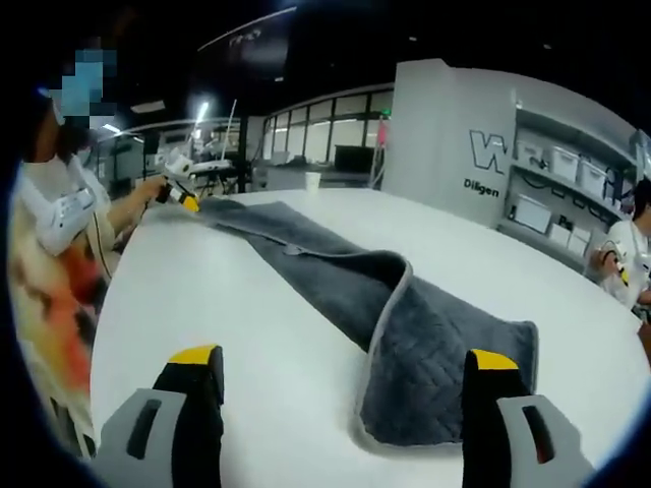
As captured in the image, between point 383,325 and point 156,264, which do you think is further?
point 156,264

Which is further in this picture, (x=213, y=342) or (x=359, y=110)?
(x=359, y=110)

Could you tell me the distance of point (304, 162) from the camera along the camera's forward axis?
277.2 centimetres

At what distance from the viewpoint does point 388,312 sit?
20.5 cm

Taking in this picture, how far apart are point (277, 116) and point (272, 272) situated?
22.694 ft

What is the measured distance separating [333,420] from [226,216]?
480 mm

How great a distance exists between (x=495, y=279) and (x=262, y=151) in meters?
6.86

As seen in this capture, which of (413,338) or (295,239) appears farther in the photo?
(295,239)

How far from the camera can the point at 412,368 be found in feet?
0.53

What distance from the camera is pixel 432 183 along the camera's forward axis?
7.984 ft

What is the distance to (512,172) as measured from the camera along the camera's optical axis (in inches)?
64.66

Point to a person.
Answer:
[61, 214]

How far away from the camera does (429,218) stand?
0.75 m

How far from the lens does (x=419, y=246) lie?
18.05 inches

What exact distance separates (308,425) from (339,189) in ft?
3.57

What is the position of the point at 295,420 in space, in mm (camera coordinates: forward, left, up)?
(117, 30, -119)

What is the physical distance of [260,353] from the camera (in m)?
0.17

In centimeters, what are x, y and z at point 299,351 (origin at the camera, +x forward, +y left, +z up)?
(18.0, 3.4, -8.9)
